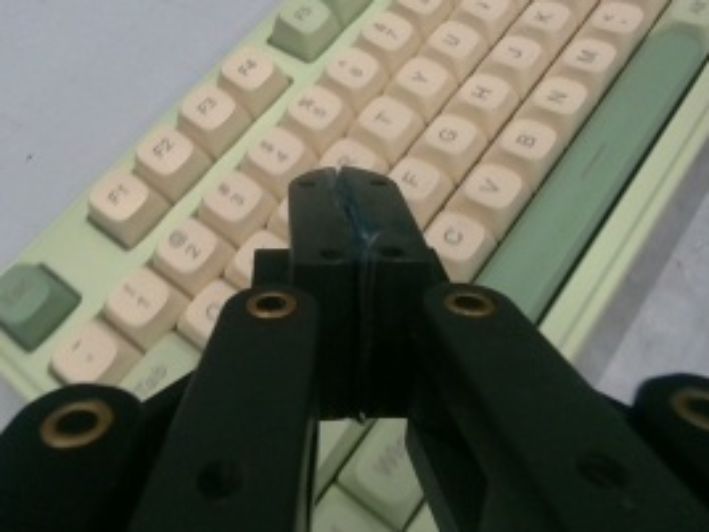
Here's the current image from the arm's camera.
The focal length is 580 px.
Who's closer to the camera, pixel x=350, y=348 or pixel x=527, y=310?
pixel x=350, y=348
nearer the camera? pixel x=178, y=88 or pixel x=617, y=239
pixel x=617, y=239
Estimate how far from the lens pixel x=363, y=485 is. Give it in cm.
12.5
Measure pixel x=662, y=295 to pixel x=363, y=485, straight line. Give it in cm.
10.4
